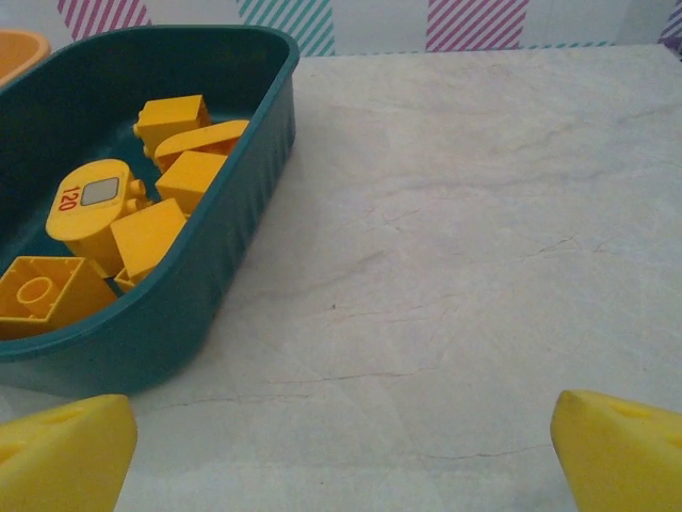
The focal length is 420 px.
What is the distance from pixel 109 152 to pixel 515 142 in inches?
11.22

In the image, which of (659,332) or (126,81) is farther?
(126,81)

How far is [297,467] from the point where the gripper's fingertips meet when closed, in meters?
0.079

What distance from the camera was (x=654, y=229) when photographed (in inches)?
8.74

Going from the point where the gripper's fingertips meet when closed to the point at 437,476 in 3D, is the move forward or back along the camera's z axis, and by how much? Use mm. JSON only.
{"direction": "forward", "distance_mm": 59}

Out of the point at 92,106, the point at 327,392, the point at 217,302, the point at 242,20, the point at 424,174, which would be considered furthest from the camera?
the point at 242,20

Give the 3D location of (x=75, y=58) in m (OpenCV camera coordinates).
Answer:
(-0.172, -0.131, 0.274)

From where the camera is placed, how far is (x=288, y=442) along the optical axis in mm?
163

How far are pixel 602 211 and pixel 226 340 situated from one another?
214mm

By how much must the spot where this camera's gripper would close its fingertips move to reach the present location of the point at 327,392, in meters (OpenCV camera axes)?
(-0.005, 0.021, 0.083)

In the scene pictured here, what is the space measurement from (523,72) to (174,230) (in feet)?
1.018

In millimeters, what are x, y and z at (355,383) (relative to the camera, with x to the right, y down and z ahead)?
(8, 53, 177)

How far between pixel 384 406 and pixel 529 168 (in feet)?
0.594

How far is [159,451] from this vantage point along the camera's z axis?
0.164 metres

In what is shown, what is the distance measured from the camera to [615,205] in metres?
0.236

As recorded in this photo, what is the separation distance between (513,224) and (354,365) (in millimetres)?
121

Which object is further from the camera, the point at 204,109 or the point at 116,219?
the point at 204,109

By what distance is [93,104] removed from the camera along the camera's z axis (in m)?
0.291

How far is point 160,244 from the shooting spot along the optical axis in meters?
0.182

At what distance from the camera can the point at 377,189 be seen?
25.9 cm

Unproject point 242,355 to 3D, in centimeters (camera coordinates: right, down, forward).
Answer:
(-4.2, 4.5, 19.0)

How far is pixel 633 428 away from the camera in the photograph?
7.1 cm

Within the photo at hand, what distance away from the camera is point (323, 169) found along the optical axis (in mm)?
276

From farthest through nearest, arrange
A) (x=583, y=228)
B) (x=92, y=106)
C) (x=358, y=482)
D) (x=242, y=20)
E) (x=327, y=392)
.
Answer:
(x=242, y=20) → (x=92, y=106) → (x=583, y=228) → (x=327, y=392) → (x=358, y=482)

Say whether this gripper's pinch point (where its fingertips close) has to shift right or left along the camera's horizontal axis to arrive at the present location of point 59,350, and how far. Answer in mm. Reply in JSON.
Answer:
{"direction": "left", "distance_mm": 84}

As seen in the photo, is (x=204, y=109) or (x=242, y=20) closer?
(x=204, y=109)

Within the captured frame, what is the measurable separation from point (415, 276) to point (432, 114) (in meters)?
0.155
